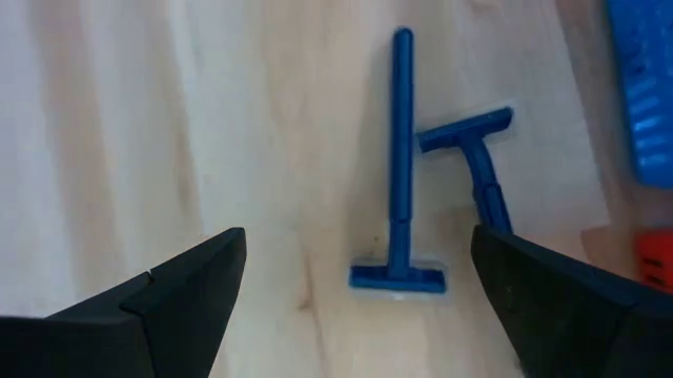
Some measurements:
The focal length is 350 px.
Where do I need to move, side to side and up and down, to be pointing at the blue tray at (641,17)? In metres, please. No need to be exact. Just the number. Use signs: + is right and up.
[0.10, 0.07]
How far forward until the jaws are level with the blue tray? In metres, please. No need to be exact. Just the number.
0.04
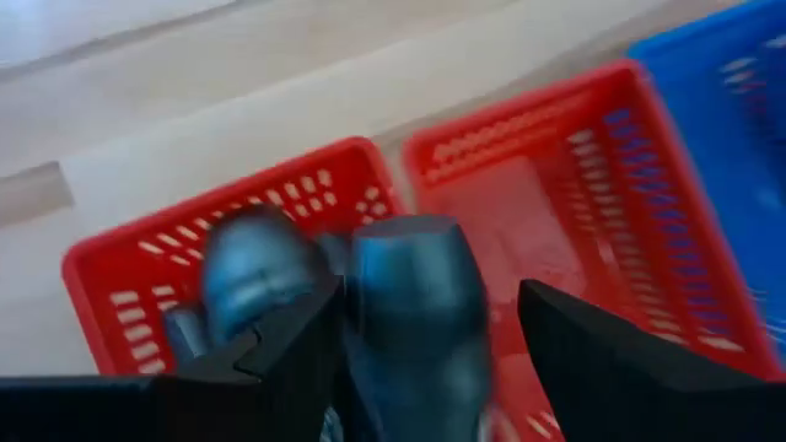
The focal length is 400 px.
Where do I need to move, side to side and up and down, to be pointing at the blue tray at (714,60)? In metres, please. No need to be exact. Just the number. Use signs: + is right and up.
[0.17, 0.07]
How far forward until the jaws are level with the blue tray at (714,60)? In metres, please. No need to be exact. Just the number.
0.14
